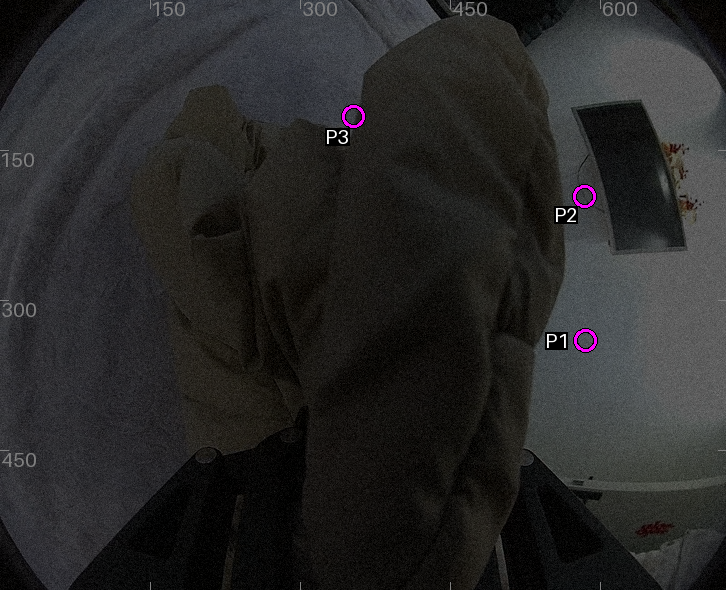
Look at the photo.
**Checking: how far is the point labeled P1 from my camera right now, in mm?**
1097 millimetres

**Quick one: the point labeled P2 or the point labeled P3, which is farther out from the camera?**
The point labeled P2

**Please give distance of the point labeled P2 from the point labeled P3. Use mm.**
1257 millimetres

